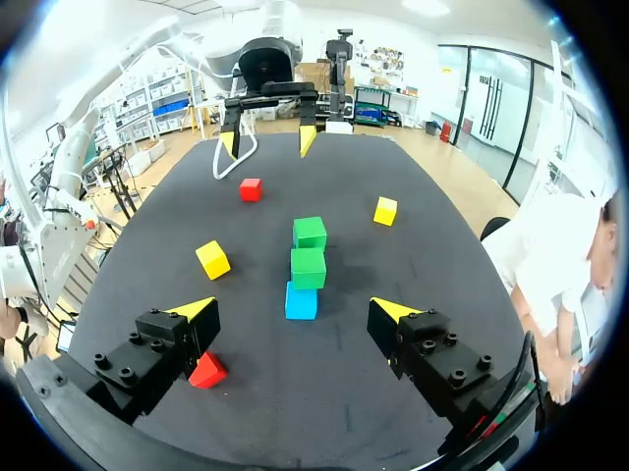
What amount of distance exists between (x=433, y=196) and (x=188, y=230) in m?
0.48

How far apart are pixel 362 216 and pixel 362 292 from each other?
0.14m

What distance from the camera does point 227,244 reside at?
0.28 metres

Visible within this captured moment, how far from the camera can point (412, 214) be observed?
1.086ft

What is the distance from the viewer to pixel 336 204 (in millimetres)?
348

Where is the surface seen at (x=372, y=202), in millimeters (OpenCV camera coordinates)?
(128, -46, 354)

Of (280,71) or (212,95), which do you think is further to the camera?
(212,95)

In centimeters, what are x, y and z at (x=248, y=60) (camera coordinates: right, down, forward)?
(-6.7, -21.2, 19.2)

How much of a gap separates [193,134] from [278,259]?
4029 millimetres

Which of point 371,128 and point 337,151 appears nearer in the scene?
point 337,151

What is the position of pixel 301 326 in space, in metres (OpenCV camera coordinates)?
(0.000, 0.101, 0.196)

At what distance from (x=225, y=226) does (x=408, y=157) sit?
519mm

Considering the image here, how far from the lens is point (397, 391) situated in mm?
137

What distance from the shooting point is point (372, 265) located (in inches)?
9.98

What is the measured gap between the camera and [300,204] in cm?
34.6

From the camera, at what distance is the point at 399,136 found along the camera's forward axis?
10.202 ft

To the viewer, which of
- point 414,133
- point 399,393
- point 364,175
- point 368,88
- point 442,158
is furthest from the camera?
point 414,133

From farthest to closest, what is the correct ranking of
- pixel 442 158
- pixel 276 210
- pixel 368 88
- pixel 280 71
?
pixel 368 88
pixel 442 158
pixel 276 210
pixel 280 71

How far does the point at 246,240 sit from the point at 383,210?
0.21 meters

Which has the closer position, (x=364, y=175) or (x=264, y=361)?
(x=264, y=361)

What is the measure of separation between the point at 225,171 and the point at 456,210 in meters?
0.51

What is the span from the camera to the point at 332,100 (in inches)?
86.06

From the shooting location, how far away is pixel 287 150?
0.52 metres
